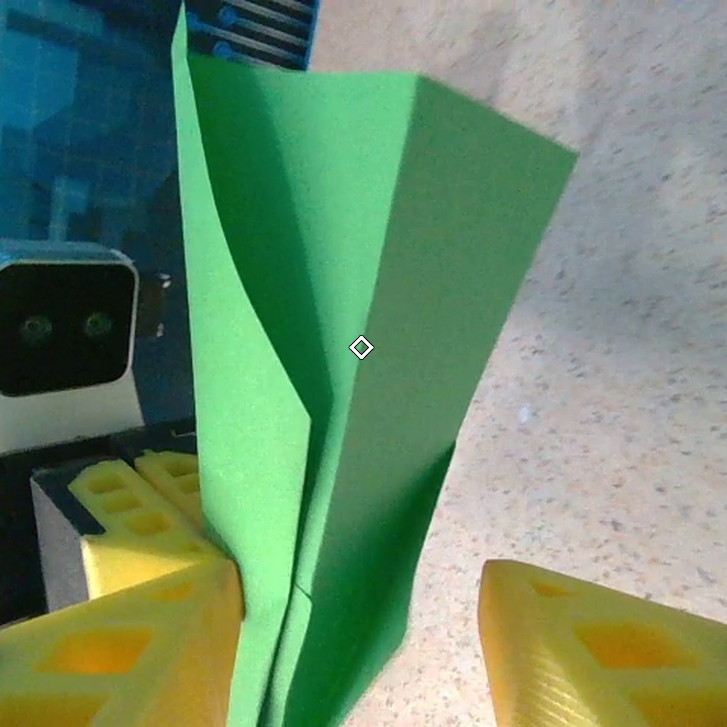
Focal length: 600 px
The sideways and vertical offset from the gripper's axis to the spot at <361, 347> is 1 millimeter to the right and 32 millimeters up.
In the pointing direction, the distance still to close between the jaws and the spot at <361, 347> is 21 millimeters.
